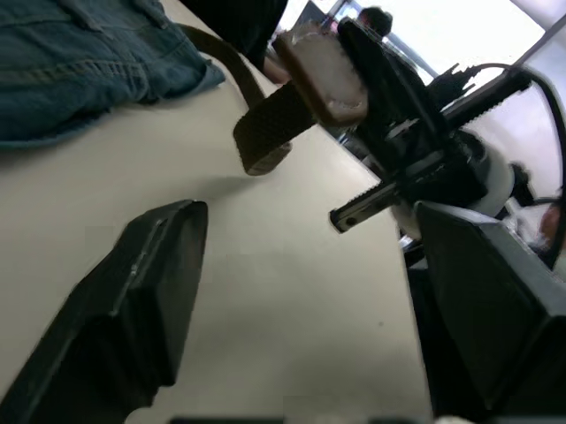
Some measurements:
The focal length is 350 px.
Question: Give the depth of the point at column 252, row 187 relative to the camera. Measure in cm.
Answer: 32.6 cm

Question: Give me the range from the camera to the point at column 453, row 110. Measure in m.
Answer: 0.184 m

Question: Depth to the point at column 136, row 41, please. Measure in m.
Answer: 0.369 m

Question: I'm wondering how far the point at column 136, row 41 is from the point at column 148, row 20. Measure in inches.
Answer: 3.1 in

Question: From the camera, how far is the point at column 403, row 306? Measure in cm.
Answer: 36.3 cm

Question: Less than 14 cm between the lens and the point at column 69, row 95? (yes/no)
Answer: no

